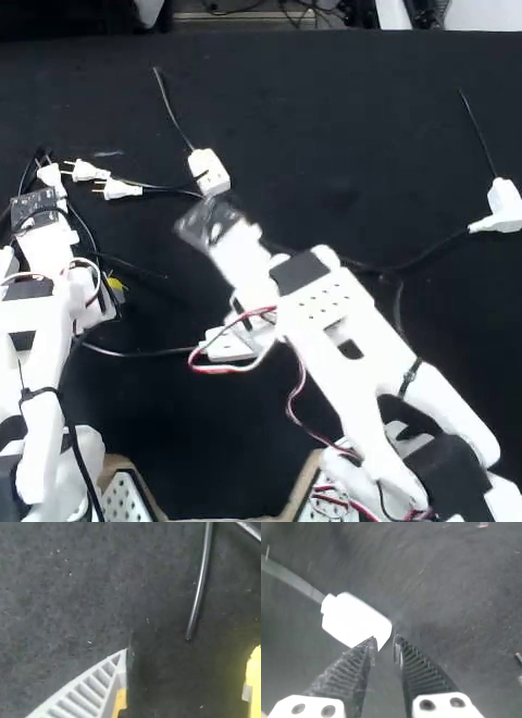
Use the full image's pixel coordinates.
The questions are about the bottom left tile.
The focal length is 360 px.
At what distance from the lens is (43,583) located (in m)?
0.125

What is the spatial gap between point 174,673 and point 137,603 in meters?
0.029

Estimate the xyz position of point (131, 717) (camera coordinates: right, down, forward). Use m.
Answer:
(0.001, 0.036, 0.135)

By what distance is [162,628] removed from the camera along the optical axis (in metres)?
0.128

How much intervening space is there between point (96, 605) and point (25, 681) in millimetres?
37

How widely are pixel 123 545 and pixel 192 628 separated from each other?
3.7 centimetres

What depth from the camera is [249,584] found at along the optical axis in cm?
12.5

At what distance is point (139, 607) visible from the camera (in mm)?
126

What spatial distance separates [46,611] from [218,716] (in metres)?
0.073

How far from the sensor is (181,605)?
0.413ft

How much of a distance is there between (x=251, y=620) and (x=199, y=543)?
0.110 feet

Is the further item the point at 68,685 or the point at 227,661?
the point at 227,661

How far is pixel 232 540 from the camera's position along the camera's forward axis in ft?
0.398

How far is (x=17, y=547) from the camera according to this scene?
0.122m

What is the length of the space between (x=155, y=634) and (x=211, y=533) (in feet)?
0.130

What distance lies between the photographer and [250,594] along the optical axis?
125 mm

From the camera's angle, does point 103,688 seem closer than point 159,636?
Yes

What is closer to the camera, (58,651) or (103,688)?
(103,688)

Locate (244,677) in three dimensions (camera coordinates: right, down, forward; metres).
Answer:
(0.042, 0.021, 0.132)

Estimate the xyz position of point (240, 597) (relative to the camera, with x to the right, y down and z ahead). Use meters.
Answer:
(0.039, -0.008, 0.126)

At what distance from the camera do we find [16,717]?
0.135 metres
